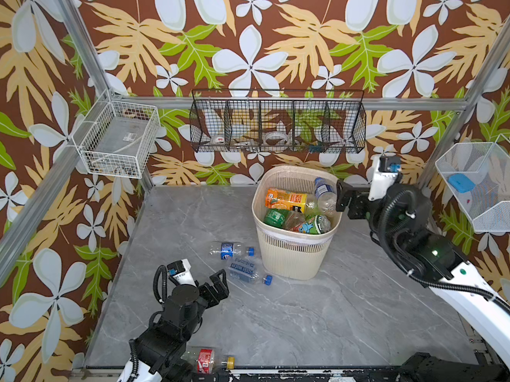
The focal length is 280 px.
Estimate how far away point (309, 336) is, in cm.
84.5
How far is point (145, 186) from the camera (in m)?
1.226
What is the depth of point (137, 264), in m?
0.997
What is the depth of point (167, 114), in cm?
99.4
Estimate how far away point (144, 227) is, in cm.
110.0
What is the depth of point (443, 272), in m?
0.448
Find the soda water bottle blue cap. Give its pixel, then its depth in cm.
(243, 269), 92.0 cm
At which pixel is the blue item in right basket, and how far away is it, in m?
(463, 184), 0.875 m
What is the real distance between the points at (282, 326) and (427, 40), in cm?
93.9
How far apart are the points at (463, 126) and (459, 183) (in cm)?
26.2
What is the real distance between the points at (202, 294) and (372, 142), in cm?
83.0
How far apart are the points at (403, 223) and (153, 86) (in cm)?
86.6
